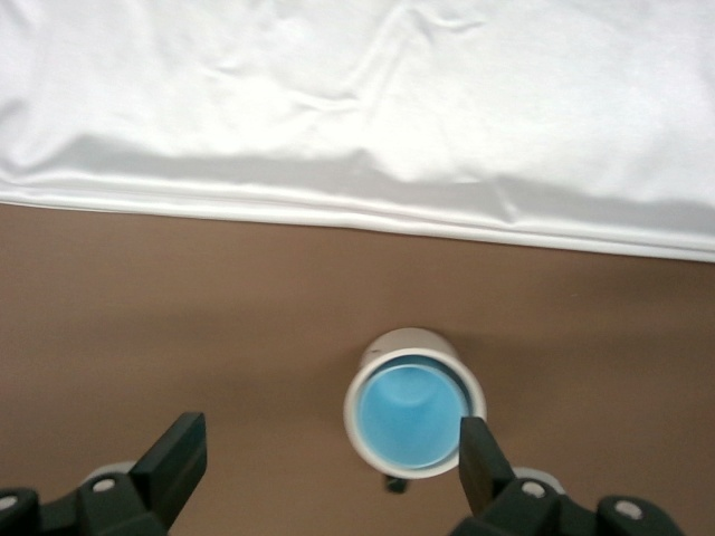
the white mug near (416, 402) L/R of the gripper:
Right.
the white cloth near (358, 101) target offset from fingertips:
0 in right, 7 in up, 8 in forward.
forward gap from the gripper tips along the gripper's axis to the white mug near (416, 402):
8 in.
